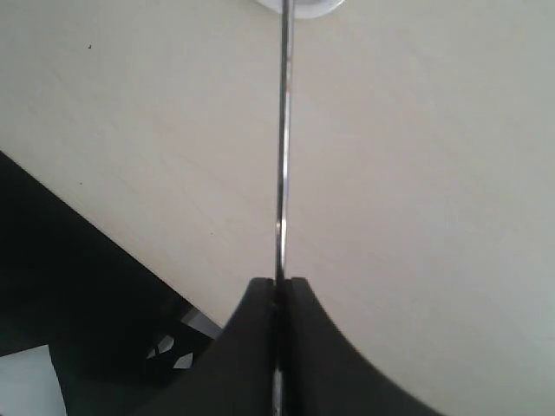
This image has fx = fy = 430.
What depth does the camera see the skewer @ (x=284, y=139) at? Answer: Measured from the camera, the skewer @ (x=284, y=139) is 0.250 m away.
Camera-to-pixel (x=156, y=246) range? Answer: From the lens, pixel (x=156, y=246) is about 0.270 m away.
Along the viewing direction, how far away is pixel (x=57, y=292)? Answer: From the viewpoint of this photo, pixel (x=57, y=292) is 0.353 m away.
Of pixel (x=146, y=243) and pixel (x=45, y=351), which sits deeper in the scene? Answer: Of pixel (x=146, y=243) and pixel (x=45, y=351), the camera is farther from pixel (x=45, y=351).
